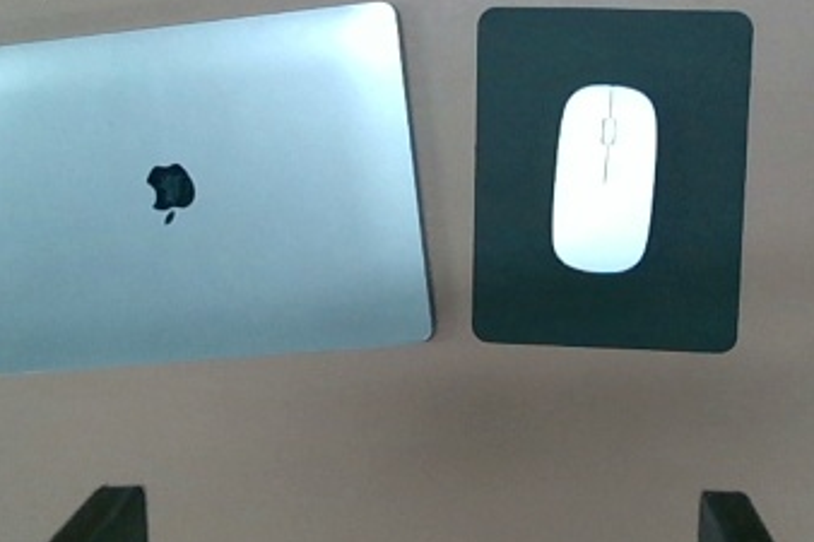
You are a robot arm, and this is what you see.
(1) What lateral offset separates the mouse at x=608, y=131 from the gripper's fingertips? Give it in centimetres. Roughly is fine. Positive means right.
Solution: +8
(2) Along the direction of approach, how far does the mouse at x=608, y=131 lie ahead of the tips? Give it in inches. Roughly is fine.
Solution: 16
